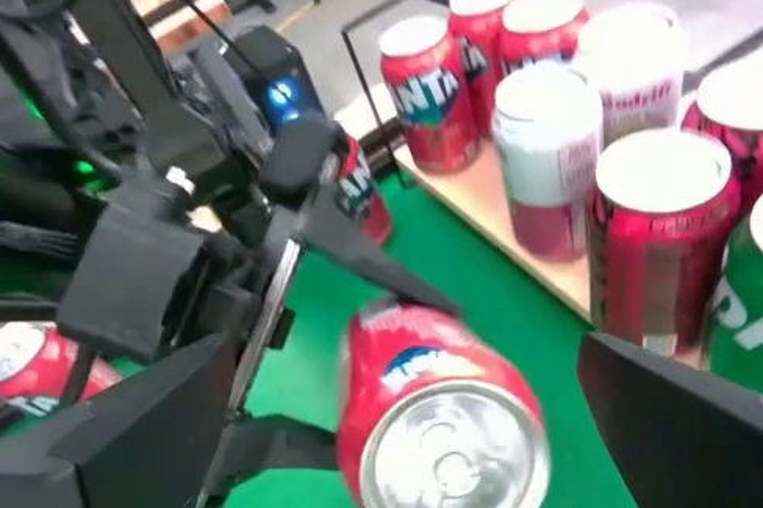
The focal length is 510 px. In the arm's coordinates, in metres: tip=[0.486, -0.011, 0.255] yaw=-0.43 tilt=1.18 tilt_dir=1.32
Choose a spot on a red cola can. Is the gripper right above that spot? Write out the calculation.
Red cola can: pixel (443, 446)
Where the gripper would land: (472, 452)
Error right in the image ≈ -0.007 m
Error up in the image ≈ 0.001 m
Image right, in the arm's axes = (cos(yaw), sin(yaw)) = (cos(-0.43), sin(-0.43)) = (0.909, -0.417)
Image up, in the arm's axes = (-sin(yaw), cos(yaw)) = (0.417, 0.909)
Move = error right × image right + error up × image up = -0.007 × (0.909, -0.417) + 0.001 × (0.417, 0.909) = (-0.006, 0.004) m
Goal = tip + move = (0.486, -0.011) + (-0.006, 0.004) = (0.480, -0.007) m
Distance to move = √((-0.006)² + 0.004²) = 0.007 m
Lined up (within 0.02 m)? 0.007 < 0.02, so yes
